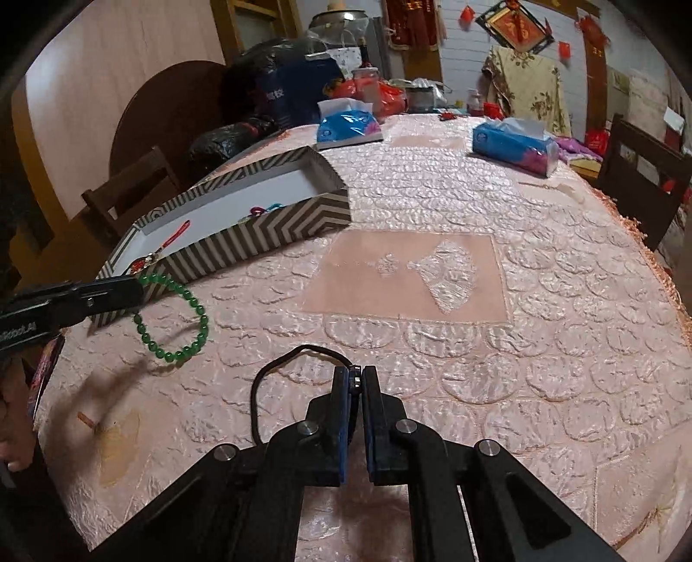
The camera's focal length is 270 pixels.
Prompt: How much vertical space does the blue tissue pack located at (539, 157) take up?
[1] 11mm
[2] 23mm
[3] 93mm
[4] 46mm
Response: [4]

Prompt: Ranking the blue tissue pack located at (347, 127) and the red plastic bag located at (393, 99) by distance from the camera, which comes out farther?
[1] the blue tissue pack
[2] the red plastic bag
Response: [2]

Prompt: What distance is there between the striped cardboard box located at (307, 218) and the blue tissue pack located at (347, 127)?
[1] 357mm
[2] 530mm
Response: [1]

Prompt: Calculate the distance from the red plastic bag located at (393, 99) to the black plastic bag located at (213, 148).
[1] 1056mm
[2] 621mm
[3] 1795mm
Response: [2]

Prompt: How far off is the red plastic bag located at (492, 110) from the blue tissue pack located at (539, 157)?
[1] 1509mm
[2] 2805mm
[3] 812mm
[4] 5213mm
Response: [1]

